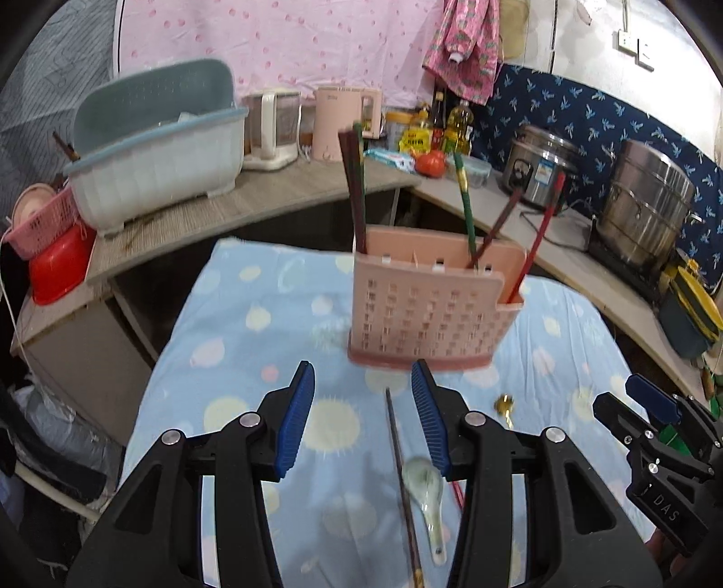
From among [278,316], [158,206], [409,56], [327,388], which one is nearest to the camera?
[327,388]

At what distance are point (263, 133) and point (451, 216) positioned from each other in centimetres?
58.0

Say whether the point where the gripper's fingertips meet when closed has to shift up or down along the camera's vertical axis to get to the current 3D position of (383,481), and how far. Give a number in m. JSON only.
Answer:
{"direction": "down", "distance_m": 0.142}

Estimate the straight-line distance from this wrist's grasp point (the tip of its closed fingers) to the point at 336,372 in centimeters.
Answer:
19.0

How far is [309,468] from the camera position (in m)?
0.22

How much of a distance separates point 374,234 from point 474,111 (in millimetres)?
1179

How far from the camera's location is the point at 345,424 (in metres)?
0.26

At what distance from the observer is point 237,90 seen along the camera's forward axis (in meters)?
0.55

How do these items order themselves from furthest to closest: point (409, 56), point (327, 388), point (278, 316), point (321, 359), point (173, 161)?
point (409, 56) > point (173, 161) > point (278, 316) > point (321, 359) > point (327, 388)

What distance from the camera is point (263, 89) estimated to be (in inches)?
24.00

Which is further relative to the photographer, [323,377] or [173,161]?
[173,161]

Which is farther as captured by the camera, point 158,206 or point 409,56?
point 409,56

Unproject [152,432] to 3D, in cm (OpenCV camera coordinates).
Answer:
(-22.8, 15.1, 21.1)

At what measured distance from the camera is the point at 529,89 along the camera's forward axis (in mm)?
734

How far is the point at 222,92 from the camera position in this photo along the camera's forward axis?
46.4 centimetres

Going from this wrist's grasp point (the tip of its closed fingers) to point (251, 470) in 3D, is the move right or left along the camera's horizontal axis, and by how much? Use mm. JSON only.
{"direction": "left", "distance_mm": 28}

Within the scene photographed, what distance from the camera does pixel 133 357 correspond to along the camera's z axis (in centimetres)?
48.0

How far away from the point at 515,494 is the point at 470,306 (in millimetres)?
212

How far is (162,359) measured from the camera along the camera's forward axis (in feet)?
0.92

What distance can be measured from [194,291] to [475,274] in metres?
0.38

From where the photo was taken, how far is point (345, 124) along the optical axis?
68.5 cm

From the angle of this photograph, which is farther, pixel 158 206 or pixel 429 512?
pixel 158 206

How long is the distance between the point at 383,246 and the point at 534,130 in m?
0.76

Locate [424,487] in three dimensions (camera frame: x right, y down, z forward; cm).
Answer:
(5.8, 17.9, 20.8)

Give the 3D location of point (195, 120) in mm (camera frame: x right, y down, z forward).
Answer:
(-299, -310, 360)

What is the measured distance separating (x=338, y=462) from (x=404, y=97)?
124.3 centimetres

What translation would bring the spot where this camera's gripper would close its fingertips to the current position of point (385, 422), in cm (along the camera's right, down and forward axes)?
(2.5, 9.9, 13.7)
